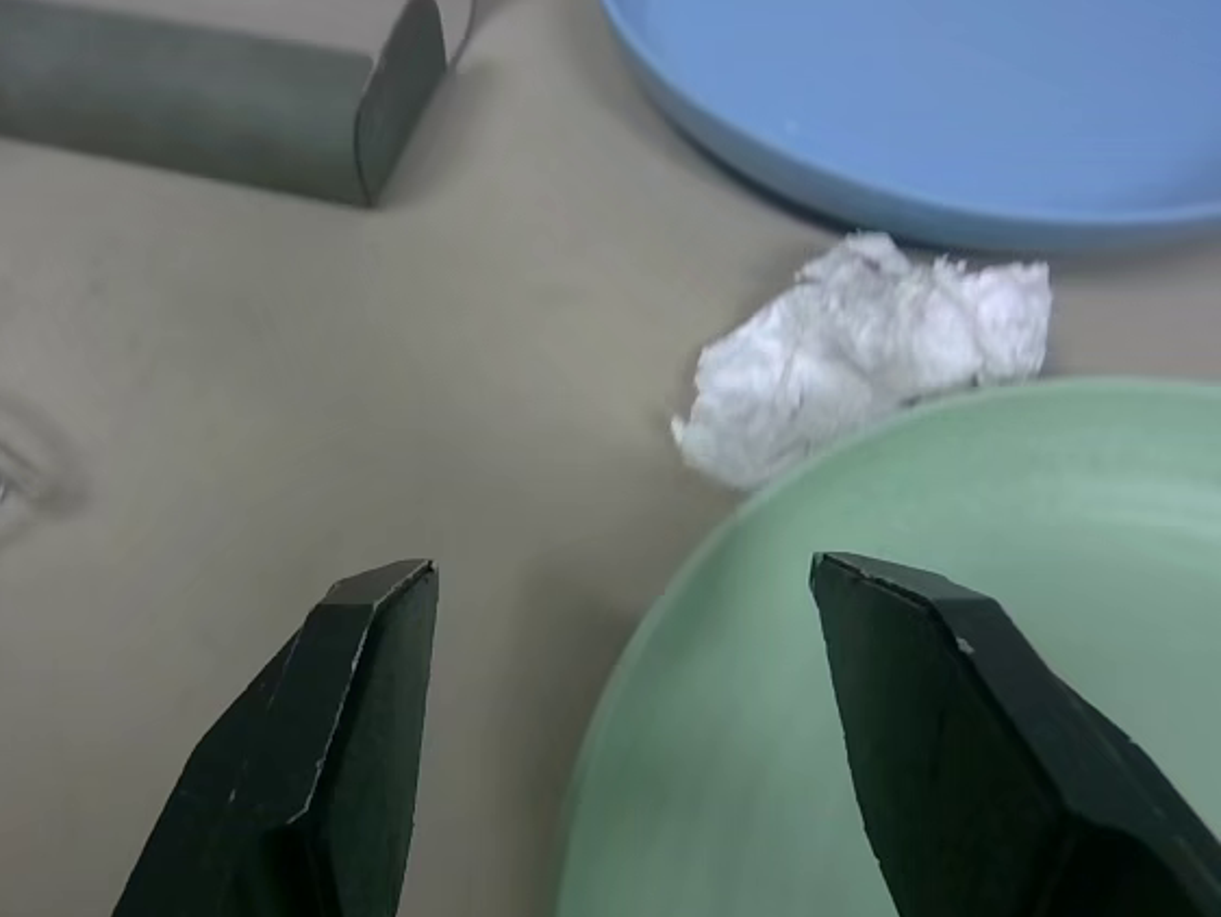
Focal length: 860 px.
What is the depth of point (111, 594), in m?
0.143
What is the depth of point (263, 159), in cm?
18.4
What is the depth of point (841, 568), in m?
0.097
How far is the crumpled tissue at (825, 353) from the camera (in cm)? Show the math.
Actual size ~ 7.6 cm
Edge pixels: (681, 413), (1045, 263)
Size in pixels = sqrt((1045 - 681)**2 + (413 - 263)**2) = 394 px
Depth = focal length * actual size / size in pixels = 860 * 7.6 / 394 = 16.6 cm
